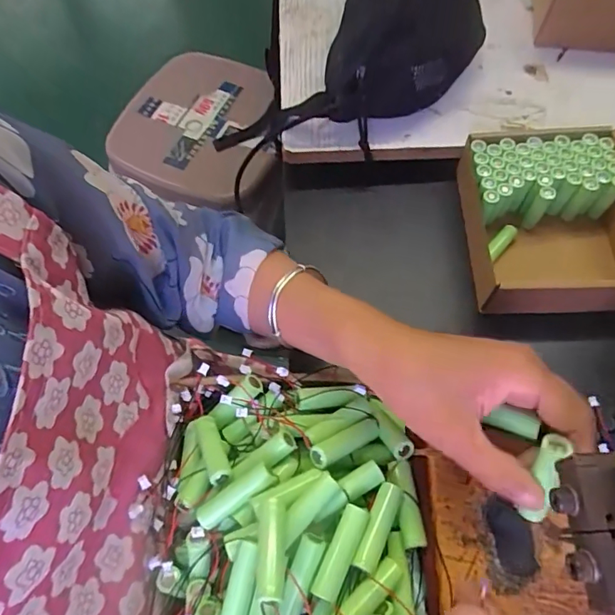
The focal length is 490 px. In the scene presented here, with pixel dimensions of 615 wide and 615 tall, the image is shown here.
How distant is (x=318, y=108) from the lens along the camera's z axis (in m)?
0.445

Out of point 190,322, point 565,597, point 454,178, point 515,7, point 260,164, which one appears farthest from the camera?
point 260,164

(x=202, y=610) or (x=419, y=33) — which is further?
(x=419, y=33)

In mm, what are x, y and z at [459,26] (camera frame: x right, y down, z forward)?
(151, -278, 487)

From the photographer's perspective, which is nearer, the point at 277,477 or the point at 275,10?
the point at 277,477

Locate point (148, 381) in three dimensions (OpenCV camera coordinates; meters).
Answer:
(-0.098, 0.045, 0.302)

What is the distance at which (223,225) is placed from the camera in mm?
366

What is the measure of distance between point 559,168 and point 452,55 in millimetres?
152

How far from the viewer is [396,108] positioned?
1.511 feet

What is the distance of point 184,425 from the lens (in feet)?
1.099

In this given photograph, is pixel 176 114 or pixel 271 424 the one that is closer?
pixel 271 424

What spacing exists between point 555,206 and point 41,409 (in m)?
0.452

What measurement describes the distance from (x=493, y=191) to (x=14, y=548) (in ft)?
1.371

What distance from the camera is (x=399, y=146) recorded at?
477mm

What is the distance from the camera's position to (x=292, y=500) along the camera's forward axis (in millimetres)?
278

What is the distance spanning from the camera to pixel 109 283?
0.313m

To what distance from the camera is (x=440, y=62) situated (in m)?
0.461

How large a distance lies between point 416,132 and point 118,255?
315 mm

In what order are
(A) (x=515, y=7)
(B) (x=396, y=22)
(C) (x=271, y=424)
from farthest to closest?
(A) (x=515, y=7) → (B) (x=396, y=22) → (C) (x=271, y=424)

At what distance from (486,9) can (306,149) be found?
251mm

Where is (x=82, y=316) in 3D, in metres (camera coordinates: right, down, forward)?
(-0.110, 0.004, 0.240)

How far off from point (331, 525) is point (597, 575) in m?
0.146

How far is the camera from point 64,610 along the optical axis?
0.235m
